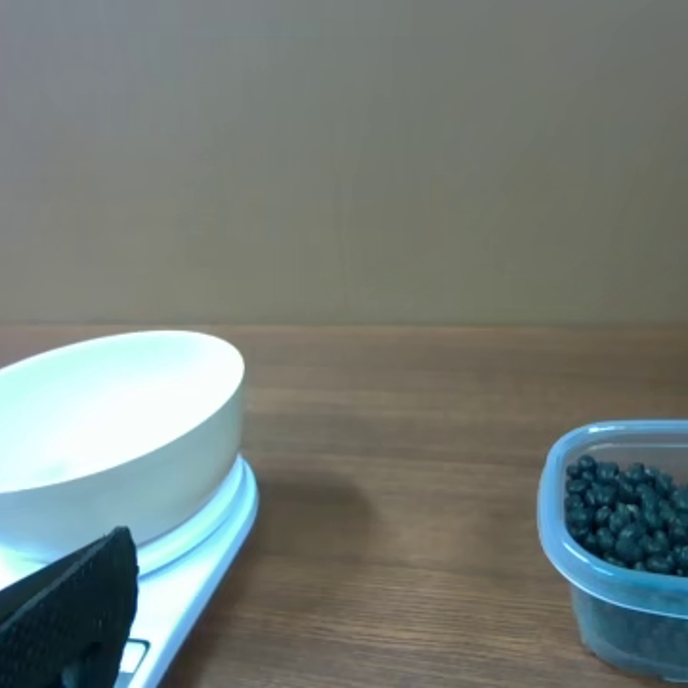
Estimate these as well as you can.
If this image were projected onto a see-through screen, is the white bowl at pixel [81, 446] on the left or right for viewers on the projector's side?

Left.

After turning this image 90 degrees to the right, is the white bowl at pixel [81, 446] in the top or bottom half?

Top.

